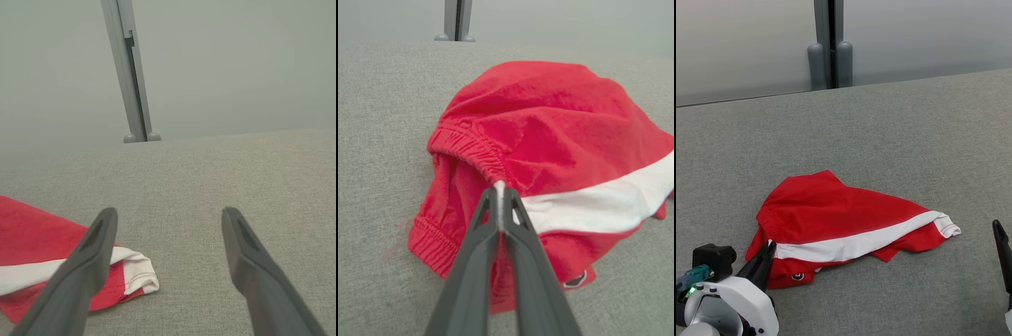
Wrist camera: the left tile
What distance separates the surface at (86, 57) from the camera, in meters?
That's 0.685 m.
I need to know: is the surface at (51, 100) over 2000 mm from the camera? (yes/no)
no
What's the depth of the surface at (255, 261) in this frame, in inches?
Its depth is about 3.0 in.
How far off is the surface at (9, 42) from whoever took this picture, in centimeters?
Maybe 67.2 cm.
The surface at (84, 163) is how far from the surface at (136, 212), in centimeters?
16.2 cm
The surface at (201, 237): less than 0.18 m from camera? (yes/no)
no
